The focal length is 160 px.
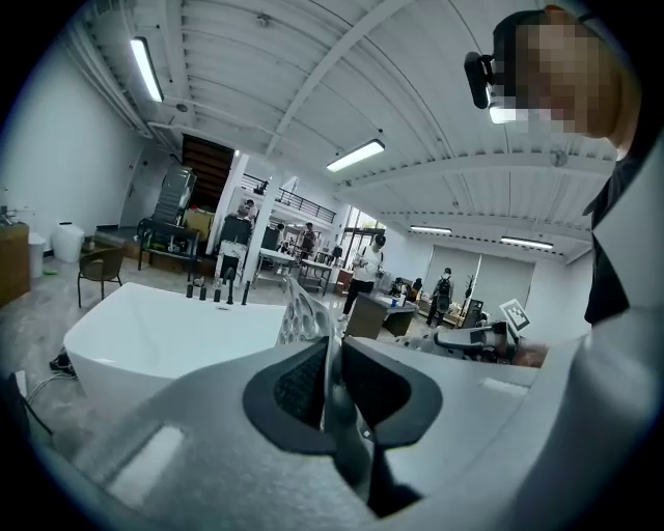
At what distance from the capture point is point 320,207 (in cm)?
385.6

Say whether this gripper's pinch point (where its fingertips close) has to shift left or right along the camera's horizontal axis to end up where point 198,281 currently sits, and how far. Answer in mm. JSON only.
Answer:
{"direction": "left", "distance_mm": 2212}

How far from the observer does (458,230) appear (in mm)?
3136

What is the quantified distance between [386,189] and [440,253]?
2.344 metres

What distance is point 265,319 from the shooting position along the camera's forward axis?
3.196 feet

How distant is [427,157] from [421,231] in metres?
2.442

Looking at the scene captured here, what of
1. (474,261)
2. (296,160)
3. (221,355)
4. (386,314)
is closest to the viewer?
(221,355)

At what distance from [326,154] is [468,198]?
2675mm

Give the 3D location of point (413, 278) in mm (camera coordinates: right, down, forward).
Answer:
(2141, 386, 3962)

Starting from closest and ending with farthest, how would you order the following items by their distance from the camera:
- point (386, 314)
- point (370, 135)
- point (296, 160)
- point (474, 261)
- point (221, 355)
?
1. point (221, 355)
2. point (386, 314)
3. point (370, 135)
4. point (296, 160)
5. point (474, 261)

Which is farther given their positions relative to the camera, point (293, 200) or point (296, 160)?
point (293, 200)

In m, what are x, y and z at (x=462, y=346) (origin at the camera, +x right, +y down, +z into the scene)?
(0.192, 0.124, 0.180)

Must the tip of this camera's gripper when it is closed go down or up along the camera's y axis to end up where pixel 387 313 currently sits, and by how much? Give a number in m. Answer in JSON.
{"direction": "down", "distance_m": 0.464}

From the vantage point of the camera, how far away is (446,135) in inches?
52.29

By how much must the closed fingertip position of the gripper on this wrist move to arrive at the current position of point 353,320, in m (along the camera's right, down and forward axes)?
(0.220, 0.630, 1.697)

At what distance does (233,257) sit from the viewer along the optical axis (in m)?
2.438

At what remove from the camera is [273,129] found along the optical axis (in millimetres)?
1937

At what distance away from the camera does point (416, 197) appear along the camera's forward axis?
113.76 inches

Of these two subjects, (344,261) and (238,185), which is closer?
(238,185)

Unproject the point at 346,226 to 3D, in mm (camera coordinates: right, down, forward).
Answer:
(301, -969, 3940)

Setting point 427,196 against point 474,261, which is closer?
point 427,196

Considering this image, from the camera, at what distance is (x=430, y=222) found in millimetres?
3407

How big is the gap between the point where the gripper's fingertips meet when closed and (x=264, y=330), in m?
0.933

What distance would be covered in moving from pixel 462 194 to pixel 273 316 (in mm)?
3289

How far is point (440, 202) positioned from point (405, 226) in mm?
1363

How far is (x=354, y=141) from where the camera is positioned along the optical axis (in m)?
2.005

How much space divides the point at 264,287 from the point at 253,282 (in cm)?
26.3
